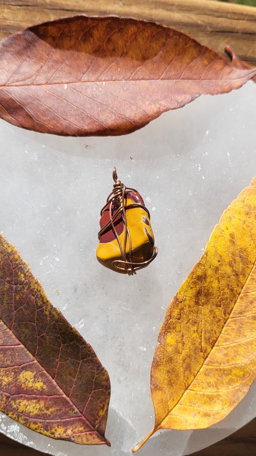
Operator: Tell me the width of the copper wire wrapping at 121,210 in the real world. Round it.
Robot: 2 cm
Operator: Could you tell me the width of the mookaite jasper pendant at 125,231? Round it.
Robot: 2 cm
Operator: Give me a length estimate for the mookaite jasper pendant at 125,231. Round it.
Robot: 4 cm
